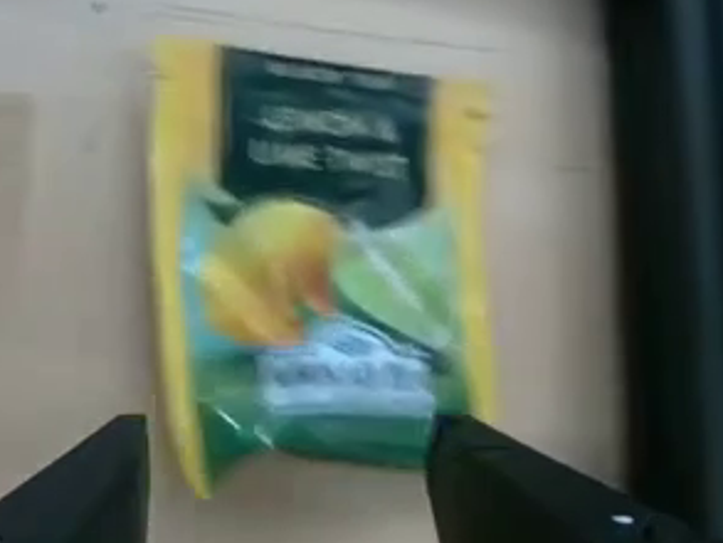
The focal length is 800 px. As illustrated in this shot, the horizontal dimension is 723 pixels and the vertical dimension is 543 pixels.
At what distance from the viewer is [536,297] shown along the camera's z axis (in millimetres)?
167

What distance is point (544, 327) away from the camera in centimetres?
16.7

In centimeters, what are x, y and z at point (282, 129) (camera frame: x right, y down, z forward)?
(-1.4, -2.5, 14.5)

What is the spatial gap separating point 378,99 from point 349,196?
0.067 feet

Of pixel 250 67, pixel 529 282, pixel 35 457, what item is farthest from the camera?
pixel 529 282

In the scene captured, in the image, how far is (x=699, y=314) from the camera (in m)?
0.16

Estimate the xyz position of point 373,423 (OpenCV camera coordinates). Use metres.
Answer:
(0.002, 0.026, 0.138)

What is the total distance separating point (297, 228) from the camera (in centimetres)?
14.3

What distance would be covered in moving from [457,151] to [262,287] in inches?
2.01

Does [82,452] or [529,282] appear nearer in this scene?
[82,452]

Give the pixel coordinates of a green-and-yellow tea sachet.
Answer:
(319, 255)

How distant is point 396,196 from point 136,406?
2.41 inches

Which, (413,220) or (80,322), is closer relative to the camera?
(80,322)

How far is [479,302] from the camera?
0.520ft

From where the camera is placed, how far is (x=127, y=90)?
5.60 inches

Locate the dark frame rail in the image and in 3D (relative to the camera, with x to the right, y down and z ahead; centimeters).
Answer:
(692, 228), at (6.1, -0.8, 16.3)

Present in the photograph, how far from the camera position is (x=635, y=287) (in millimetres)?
172

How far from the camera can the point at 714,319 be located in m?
0.16

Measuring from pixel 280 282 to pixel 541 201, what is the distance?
6.3cm
